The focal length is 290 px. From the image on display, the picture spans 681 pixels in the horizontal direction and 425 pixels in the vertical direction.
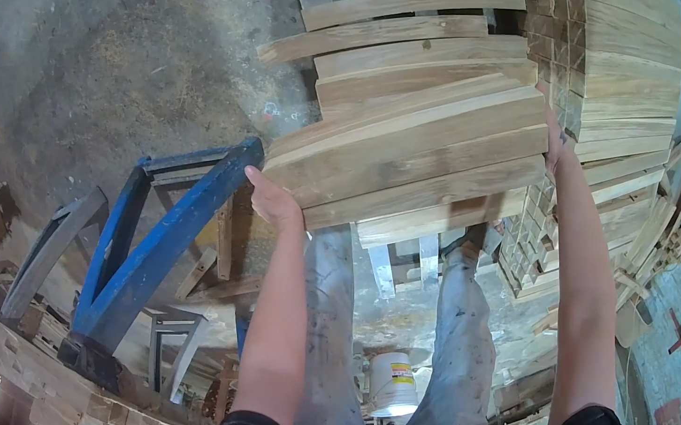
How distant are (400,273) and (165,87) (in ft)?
3.152

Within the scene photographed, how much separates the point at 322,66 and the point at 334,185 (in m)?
0.240

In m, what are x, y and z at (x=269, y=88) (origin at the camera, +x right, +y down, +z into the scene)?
(-0.178, -0.312, 0.664)

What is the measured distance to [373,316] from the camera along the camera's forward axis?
1.333 m

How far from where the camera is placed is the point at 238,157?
66.3cm

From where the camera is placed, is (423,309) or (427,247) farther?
(423,309)

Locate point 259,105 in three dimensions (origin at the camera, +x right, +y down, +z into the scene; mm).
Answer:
(-209, -280, 692)

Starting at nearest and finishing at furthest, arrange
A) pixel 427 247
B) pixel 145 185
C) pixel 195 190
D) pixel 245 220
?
1. pixel 195 190
2. pixel 145 185
3. pixel 427 247
4. pixel 245 220

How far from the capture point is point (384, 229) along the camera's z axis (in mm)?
699

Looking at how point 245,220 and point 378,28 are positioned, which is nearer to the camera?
point 378,28

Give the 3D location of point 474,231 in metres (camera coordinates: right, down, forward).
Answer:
(0.394, 0.053, 0.786)

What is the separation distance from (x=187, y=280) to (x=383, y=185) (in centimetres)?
105.3

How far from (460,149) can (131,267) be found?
0.559 meters

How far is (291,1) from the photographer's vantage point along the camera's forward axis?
52.9cm

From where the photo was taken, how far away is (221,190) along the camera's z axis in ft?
2.024

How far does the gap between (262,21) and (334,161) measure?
43.2cm

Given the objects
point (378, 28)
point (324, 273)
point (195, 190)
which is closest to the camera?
point (378, 28)

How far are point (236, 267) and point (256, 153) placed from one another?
0.603 metres

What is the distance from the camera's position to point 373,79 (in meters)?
0.482

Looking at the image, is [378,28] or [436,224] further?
[436,224]

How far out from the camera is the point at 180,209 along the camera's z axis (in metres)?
0.512

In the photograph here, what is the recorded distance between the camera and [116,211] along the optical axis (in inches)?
20.76

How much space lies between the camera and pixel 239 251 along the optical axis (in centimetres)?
104.0
